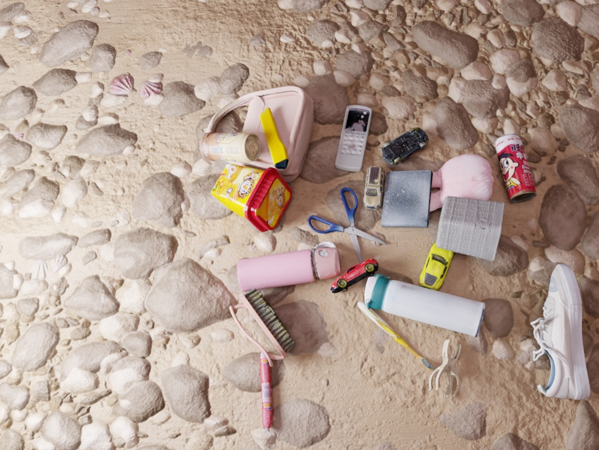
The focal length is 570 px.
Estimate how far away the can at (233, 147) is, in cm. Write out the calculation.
Endpoints: (199, 147), (260, 147)
True size ≈ 12.2 cm
Size in pixels = 260 − 199 = 61 px
Depth = focal length × true size / size in pixels = 570 × 12.2 / 61 = 114.0 cm
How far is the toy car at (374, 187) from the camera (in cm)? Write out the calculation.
Endpoints: (375, 166), (371, 209)
True size ≈ 9.0 cm
Size in pixels = √((375 − 371)² + (209 − 166)²) = 43 px
Depth = focal length × true size / size in pixels = 570 × 9.0 / 43 = 119.3 cm
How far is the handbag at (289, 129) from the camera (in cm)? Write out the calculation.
Endpoints: (200, 140), (310, 140)
True size ≈ 23.5 cm
Size in pixels = 310 − 200 = 110 px
Depth = focal length × true size / size in pixels = 570 × 23.5 / 110 = 121.8 cm
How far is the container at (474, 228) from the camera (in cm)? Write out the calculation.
Endpoints: (439, 220), (501, 232)
True size ≈ 12.1 cm
Size in pixels = √((501 − 439)² + (232 − 220)²) = 63 px
Depth = focal length × true size / size in pixels = 570 × 12.1 / 63 = 109.5 cm
